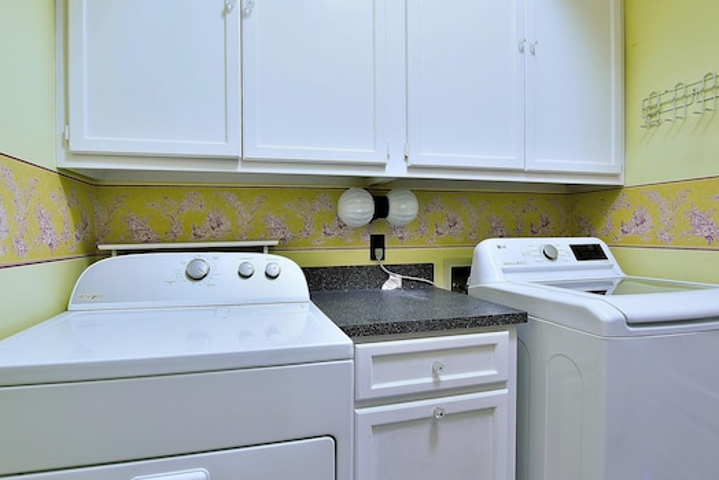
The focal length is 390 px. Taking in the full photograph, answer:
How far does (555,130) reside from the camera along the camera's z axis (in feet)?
4.99

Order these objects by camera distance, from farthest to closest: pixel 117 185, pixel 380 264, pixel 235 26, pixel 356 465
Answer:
pixel 380 264, pixel 117 185, pixel 235 26, pixel 356 465

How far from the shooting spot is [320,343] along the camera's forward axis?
2.70ft

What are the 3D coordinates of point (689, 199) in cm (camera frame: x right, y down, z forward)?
(116, -14, 141)

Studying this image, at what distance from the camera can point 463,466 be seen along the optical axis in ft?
3.48

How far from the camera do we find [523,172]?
1.50 meters

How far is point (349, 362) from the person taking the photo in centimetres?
84

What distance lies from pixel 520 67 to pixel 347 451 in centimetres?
139

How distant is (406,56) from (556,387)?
112cm

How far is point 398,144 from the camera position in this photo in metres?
1.34

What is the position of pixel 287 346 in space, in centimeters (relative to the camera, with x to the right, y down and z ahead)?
(-15, 22, 80)

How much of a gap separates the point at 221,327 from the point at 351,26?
1005 millimetres

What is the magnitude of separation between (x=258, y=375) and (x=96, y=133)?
0.84 m

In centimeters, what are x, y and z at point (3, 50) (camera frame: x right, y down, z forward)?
(-80, -43, 86)

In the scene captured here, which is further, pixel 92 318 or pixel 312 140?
pixel 312 140

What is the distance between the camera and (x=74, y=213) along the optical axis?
1227mm

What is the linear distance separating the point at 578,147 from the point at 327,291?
44.9 inches

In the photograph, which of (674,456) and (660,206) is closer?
(674,456)

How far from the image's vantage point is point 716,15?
1307 millimetres

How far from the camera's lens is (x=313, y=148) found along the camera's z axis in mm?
1249

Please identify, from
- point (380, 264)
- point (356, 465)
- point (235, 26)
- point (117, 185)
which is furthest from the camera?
point (380, 264)

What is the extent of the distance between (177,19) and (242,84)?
0.81ft
